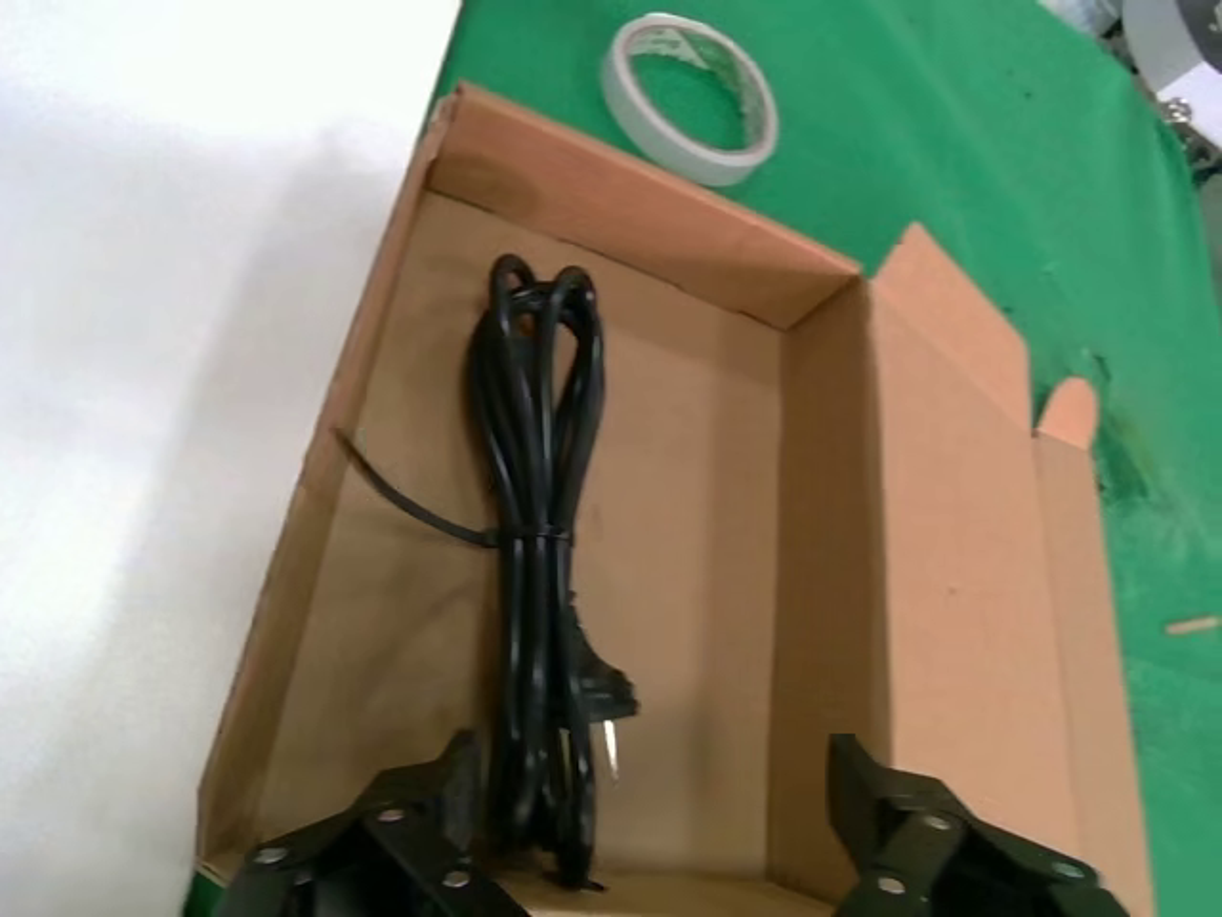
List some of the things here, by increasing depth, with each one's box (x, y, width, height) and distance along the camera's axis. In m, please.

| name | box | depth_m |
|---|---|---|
| black power cable | [340, 254, 298, 634] | 0.249 |
| brown cardboard box | [199, 88, 954, 827] | 0.295 |
| white tape roll | [601, 13, 178, 174] | 0.373 |

